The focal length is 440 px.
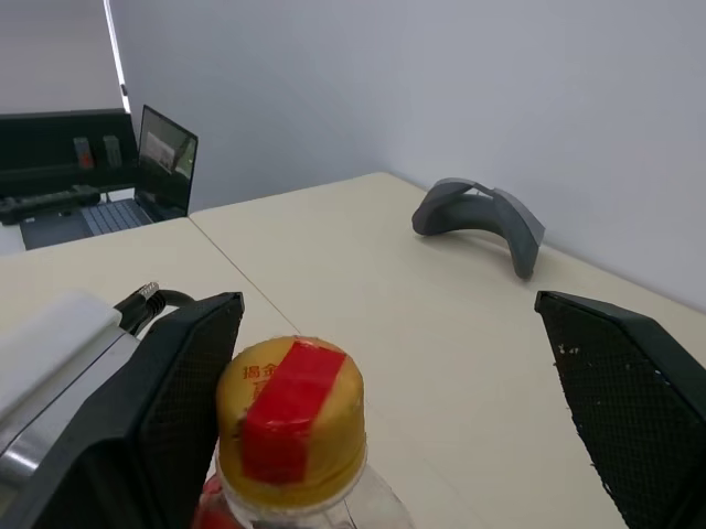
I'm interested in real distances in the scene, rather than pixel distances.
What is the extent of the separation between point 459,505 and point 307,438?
10.29 inches

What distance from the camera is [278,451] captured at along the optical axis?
0.246 ft

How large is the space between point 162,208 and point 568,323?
0.947m

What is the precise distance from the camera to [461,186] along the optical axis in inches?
21.33

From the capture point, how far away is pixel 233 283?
19.30 inches

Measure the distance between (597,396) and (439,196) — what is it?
49.3 centimetres

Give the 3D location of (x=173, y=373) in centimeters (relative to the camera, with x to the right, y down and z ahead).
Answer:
(-2.6, 1.6, 6.5)

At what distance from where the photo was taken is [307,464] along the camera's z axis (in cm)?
7.6

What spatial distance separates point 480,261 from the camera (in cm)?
57.8

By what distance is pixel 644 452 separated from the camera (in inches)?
2.64

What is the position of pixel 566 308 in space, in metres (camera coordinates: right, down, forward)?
(0.046, 0.009, 0.091)

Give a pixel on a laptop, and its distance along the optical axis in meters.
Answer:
[166,161], 0.889 meters

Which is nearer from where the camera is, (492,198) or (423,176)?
(492,198)

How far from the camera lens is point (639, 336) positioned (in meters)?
0.072

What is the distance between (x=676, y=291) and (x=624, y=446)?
1.826 ft

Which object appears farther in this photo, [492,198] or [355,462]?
[492,198]

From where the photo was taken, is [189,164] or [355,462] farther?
[189,164]

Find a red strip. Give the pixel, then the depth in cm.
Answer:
(291, 424), 7.5 cm

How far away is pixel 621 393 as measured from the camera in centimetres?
7.2
